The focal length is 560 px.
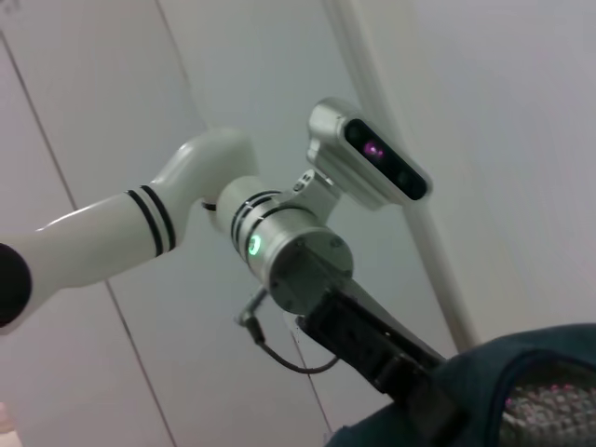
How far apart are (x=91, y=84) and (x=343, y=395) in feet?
3.28

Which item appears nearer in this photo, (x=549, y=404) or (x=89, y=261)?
(x=549, y=404)

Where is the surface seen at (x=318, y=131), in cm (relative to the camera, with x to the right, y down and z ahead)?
(0.9, -5.9, 35.4)

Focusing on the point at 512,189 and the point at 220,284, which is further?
the point at 220,284

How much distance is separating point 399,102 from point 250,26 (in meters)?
0.46

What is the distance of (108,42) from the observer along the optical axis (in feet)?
4.57

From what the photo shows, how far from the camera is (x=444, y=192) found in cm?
105.0

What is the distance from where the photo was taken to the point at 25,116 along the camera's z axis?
1400 millimetres

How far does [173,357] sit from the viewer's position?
1432mm

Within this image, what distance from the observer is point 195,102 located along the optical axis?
138.7 cm

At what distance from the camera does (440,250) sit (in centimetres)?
123.7

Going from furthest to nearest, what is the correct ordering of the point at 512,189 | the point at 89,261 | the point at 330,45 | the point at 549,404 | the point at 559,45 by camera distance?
the point at 330,45 > the point at 512,189 > the point at 559,45 > the point at 89,261 > the point at 549,404

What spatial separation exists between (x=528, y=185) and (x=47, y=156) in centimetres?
114.1

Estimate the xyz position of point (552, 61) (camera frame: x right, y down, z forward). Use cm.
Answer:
(26.3, -17.4, 60.5)

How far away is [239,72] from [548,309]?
878 millimetres

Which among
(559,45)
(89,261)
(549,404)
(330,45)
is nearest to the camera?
(549,404)

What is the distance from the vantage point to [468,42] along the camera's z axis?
751 mm

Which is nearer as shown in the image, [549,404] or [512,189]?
[549,404]

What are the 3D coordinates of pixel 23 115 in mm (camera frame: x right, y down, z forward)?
(-691, -271, 1400)

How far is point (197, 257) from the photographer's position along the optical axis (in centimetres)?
143.1

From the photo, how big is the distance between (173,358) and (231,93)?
675 millimetres

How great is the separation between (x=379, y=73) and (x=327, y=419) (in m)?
0.86

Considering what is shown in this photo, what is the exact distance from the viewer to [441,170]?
102.2 centimetres
